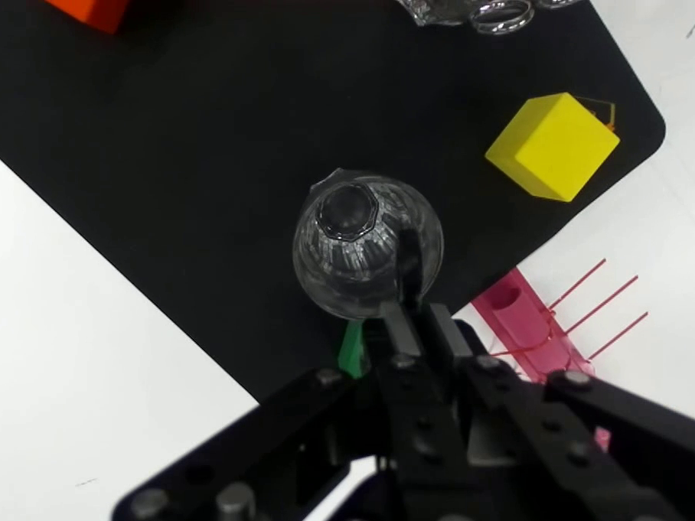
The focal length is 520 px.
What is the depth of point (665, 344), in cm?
43.4
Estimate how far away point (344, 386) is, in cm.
11.8
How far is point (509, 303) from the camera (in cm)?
39.2
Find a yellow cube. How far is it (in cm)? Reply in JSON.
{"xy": [553, 146], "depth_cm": 32.7}
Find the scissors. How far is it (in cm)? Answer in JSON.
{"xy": [494, 21], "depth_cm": 23.5}
